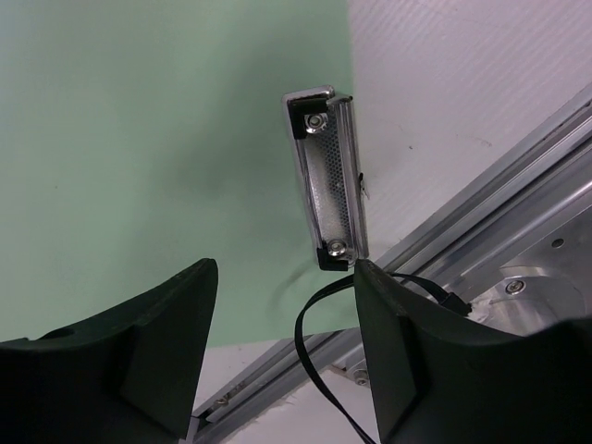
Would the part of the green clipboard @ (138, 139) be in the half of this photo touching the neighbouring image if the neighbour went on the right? no
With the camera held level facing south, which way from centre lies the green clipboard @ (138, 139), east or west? east
